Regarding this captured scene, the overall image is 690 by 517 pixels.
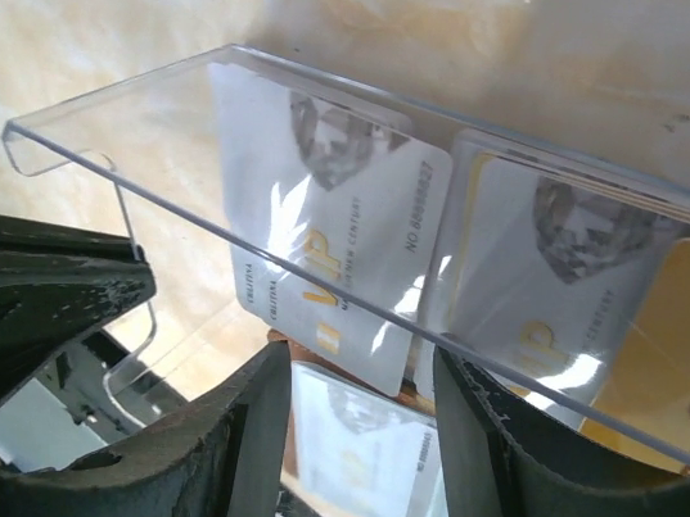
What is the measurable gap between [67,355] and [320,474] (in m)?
0.226

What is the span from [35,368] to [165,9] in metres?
0.102

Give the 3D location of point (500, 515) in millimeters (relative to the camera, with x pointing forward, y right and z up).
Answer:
(72, 21, -34)

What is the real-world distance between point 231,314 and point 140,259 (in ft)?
0.267

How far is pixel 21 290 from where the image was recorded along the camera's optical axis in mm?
123

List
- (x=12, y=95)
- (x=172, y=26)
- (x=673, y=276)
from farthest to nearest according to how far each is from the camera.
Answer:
(x=12, y=95)
(x=172, y=26)
(x=673, y=276)

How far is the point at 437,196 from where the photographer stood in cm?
12.3

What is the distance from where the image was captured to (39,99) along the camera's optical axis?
224mm

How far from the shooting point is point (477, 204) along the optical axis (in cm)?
11.9

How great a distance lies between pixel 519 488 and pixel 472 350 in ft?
0.216

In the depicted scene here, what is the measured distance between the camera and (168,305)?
10.16 inches

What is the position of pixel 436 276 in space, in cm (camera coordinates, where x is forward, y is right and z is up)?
(13.5, 2.2, -0.4)

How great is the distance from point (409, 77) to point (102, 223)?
177mm

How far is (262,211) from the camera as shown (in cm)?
15.9

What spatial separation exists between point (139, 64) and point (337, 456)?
0.513 feet

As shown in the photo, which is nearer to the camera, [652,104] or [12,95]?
[652,104]

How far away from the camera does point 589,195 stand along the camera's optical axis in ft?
0.343

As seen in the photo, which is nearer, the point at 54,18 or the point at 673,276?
the point at 673,276

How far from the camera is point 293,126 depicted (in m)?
0.137

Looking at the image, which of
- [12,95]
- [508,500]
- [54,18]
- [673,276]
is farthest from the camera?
[12,95]

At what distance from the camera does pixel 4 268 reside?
11.7cm

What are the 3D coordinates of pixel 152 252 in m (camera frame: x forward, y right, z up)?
(0.241, -0.081, 0.003)

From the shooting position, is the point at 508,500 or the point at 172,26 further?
the point at 172,26
